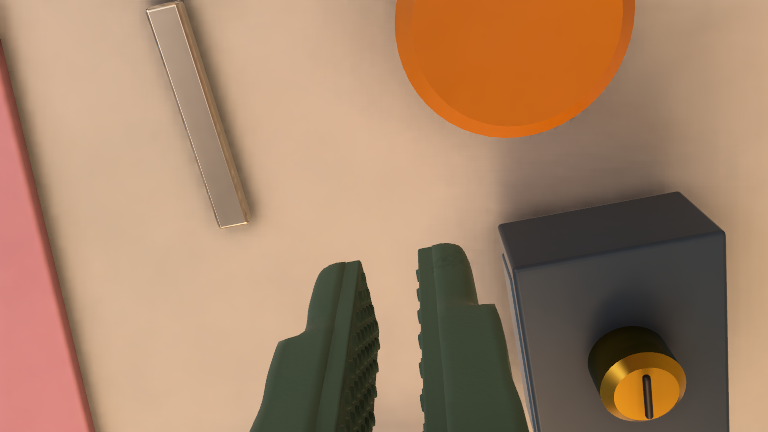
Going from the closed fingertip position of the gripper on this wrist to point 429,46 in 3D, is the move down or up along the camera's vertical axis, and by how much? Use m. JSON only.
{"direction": "up", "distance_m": 0.067}

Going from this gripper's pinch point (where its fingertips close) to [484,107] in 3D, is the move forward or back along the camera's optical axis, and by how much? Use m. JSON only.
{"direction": "forward", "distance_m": 0.045}

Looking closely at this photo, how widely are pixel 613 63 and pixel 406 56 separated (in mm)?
61

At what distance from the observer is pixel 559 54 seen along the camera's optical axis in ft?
0.62

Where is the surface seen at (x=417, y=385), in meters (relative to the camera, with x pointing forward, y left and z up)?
(0.339, -0.017, -0.088)

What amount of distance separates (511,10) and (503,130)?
3.6 centimetres

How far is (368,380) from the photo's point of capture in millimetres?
125

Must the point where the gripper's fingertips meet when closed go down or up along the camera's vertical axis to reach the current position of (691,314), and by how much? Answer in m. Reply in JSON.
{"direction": "down", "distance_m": 0.021}

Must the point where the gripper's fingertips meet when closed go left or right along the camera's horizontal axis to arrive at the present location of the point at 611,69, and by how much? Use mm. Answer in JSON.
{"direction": "right", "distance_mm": 64}

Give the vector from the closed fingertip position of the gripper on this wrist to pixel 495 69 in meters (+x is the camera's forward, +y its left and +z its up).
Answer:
(0.040, -0.030, 0.061)

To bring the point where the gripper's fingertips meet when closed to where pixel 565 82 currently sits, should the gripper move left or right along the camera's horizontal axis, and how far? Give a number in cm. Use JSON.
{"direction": "right", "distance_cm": 5.0}

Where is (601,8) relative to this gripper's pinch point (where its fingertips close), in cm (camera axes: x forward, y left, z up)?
(3.3, -5.8, 7.6)

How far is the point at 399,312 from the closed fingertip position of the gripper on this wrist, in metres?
0.17

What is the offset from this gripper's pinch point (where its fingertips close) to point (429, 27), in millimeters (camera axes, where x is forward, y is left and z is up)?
(36, -10, 72)

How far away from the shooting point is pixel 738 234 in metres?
0.30

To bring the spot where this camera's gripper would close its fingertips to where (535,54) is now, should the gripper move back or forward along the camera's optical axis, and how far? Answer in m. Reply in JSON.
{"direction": "forward", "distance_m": 0.039}

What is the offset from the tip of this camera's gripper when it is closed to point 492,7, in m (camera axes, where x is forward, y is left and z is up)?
(0.034, -0.028, 0.077)

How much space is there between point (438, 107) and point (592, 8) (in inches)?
2.04

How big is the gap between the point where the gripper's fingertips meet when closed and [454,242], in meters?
0.16

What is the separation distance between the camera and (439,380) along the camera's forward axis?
0.333ft
